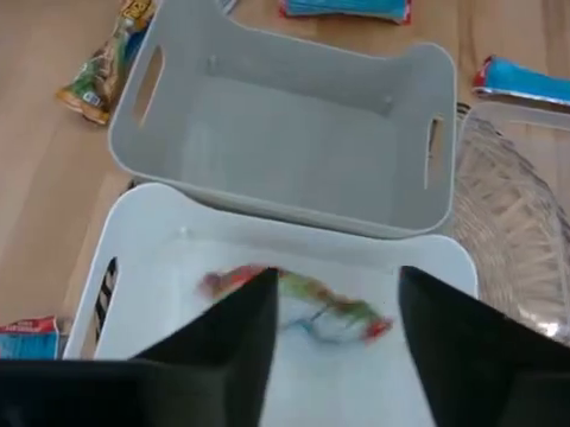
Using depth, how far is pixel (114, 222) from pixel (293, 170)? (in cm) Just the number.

15.4

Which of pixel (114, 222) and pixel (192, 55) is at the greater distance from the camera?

pixel (192, 55)

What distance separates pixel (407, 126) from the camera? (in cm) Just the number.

30.7

